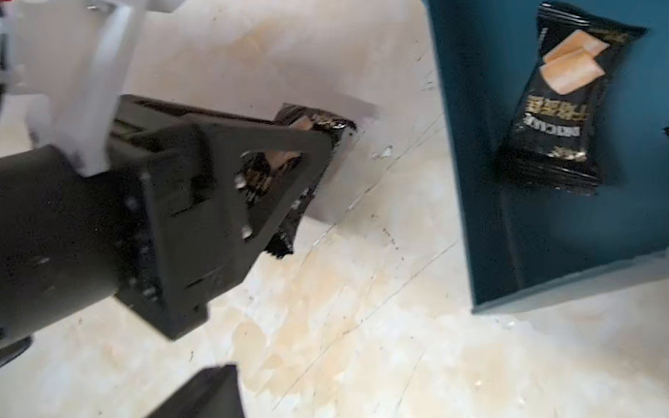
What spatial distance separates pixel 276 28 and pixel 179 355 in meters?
0.204

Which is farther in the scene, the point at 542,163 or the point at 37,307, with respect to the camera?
the point at 542,163

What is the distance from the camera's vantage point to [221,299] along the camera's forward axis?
0.327 m

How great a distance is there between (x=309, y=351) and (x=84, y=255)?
0.128 metres

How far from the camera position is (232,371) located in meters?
0.111

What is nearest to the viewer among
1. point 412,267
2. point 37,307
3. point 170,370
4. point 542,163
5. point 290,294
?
point 37,307

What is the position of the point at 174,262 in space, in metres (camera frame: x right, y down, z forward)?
(-0.053, 0.015, 0.199)

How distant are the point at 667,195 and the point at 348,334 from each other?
17.1 centimetres

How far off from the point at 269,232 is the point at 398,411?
0.101 metres

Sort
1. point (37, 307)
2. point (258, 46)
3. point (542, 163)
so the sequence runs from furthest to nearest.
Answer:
point (258, 46)
point (542, 163)
point (37, 307)

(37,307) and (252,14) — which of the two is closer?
(37,307)

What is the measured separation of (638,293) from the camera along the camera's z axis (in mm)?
195

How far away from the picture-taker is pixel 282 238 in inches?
11.21

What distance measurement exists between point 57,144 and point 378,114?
15.5cm

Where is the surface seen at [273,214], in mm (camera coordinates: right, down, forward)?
(-25, 1, 244)

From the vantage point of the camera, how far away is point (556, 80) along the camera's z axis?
20.6cm

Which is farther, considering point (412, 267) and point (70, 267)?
point (412, 267)

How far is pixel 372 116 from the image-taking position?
295 mm

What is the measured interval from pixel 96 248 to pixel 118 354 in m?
0.186

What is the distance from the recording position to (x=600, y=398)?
19.8 cm

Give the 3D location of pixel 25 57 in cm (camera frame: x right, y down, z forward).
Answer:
(-9.8, -4.9, 18.7)

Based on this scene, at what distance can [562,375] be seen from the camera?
8.21 inches

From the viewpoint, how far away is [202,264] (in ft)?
0.681
